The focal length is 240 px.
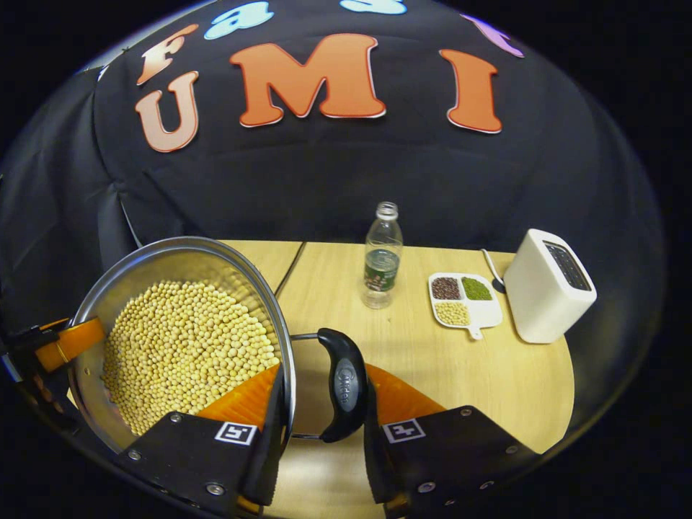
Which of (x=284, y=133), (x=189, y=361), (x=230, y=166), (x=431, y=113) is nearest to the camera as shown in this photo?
(x=189, y=361)

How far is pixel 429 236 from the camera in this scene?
0.725 m

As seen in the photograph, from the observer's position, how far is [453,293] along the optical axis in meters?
0.483

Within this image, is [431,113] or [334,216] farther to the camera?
[334,216]

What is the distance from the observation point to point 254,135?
1.736ft

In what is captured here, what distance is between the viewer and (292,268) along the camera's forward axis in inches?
24.11

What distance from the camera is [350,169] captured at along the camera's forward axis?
598 millimetres

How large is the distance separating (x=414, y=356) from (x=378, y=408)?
1.109 feet

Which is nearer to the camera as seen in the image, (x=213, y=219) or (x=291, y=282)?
(x=291, y=282)

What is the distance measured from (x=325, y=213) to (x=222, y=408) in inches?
26.79

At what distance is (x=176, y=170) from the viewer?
1.980 feet

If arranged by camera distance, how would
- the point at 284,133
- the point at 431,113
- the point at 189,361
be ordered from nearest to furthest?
the point at 189,361, the point at 431,113, the point at 284,133

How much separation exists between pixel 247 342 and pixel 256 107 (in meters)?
0.644

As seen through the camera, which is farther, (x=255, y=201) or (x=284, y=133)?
(x=255, y=201)

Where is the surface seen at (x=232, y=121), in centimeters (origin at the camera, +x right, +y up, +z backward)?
(-30.8, 45.8, -49.2)

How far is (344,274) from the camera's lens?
1.935 feet

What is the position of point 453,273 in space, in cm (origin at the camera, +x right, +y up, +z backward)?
(27.2, -3.8, -53.9)

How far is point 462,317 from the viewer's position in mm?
420

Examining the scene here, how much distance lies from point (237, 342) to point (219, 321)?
0.034 meters

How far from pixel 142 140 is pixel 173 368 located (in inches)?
36.37

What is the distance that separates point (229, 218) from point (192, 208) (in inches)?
6.89

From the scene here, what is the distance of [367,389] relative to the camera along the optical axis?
0.348 ft

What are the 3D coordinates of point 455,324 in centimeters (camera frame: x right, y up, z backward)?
(22.3, -14.2, -40.9)
